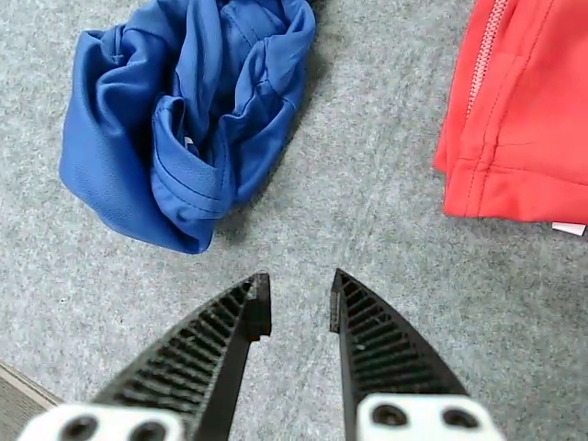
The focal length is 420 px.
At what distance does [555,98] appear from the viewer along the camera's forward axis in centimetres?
21.6

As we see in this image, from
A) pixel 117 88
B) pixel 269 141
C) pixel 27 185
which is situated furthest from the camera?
pixel 27 185

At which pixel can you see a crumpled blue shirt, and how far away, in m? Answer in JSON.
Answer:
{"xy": [185, 120], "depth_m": 0.235}

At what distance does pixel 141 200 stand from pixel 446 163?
16.7 centimetres

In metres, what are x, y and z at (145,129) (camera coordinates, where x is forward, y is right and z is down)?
(0.230, -0.075, -0.048)

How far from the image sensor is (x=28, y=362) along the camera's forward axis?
1.101 feet

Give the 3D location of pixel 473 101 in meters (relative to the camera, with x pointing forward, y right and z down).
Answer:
(0.230, 0.104, -0.062)

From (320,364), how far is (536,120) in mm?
180

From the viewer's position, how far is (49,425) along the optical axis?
0.233 ft

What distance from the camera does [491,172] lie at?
22.0 centimetres

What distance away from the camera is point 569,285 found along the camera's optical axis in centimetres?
21.4

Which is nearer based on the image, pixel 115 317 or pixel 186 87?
pixel 186 87

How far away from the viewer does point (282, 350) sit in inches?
10.32

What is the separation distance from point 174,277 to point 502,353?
0.681 ft

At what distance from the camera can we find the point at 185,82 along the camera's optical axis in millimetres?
229

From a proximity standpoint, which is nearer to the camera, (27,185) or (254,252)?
(254,252)

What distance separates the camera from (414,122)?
0.248 meters

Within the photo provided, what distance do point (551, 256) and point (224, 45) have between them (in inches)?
8.34
